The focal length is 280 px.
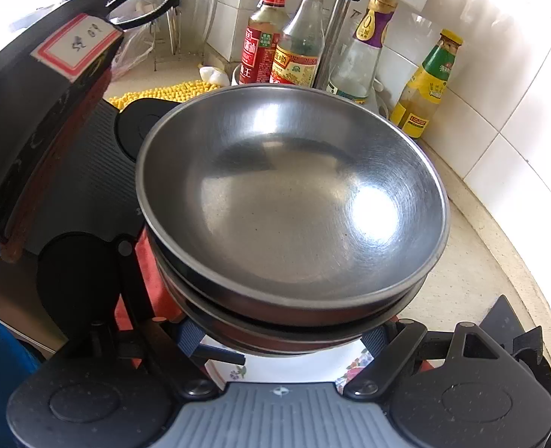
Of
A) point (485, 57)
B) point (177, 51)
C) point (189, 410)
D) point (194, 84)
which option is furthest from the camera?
point (177, 51)

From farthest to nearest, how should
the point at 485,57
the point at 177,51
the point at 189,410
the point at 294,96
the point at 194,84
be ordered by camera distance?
the point at 177,51, the point at 194,84, the point at 485,57, the point at 294,96, the point at 189,410

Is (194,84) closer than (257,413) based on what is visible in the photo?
No

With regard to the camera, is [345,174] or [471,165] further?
[471,165]

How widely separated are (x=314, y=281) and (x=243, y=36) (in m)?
0.570

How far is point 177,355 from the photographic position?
6.7 centimetres

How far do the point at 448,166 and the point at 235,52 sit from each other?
488 millimetres

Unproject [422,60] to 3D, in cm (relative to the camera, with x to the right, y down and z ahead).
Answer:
(28.1, -32.2, 42.1)

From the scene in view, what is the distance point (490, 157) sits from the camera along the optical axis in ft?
1.220

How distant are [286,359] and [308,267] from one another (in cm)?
16.1

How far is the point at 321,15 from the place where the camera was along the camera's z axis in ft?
0.964

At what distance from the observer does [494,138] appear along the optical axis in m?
0.355

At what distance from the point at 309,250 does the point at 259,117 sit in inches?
2.69

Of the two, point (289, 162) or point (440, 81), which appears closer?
point (289, 162)

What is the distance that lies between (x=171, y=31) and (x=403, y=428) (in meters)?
0.639

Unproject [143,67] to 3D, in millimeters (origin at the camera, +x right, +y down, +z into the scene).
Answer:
(-313, -376, 540)

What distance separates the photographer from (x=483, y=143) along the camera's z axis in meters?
0.378

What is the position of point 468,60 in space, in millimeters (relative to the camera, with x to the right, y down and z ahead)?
(333, -293, 342)

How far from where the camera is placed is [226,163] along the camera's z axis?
128 millimetres

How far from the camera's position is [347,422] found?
43 millimetres

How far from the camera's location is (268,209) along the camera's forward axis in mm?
126

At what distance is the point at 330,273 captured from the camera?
10.9cm

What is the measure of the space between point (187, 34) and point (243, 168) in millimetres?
579
